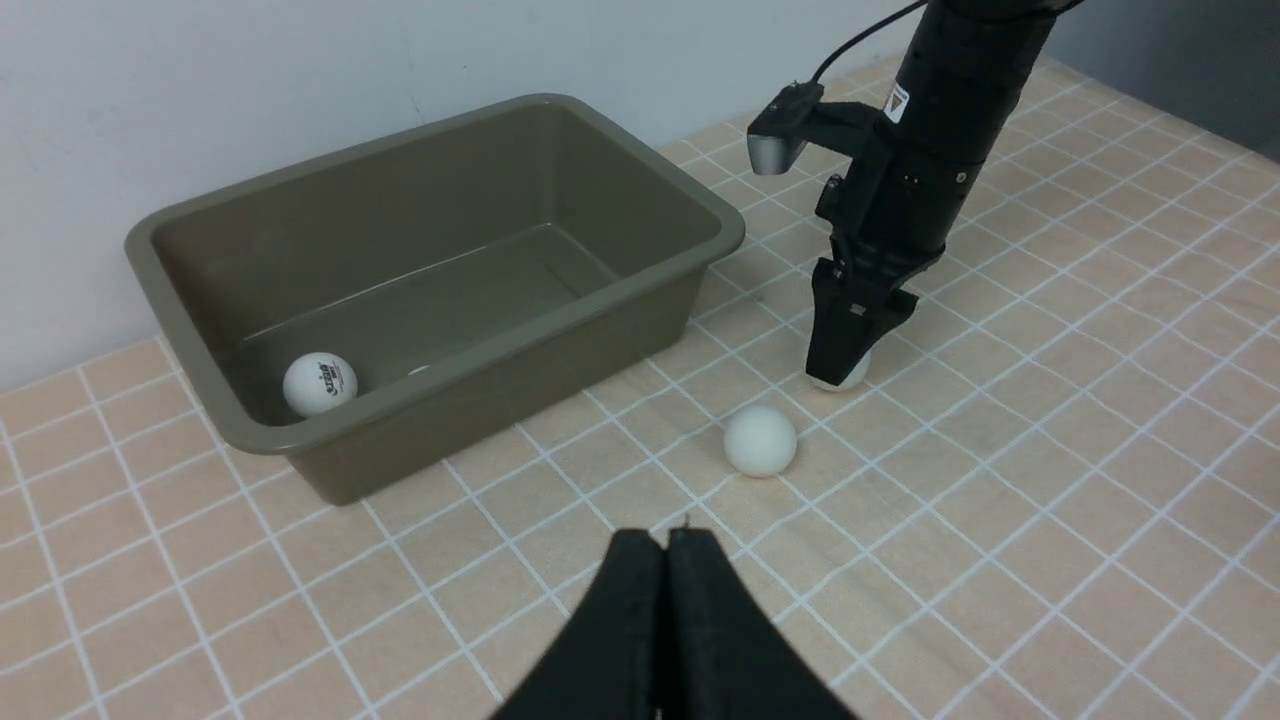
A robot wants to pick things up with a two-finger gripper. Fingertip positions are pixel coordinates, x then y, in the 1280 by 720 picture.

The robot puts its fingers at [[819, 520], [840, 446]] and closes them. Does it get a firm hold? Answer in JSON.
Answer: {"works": false, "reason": "misses"}

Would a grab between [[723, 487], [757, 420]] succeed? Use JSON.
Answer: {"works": true}

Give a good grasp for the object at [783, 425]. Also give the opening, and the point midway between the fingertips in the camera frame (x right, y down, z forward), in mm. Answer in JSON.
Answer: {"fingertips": [[708, 443], [804, 476]], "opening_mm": 58, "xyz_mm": [63, 50, 513]}

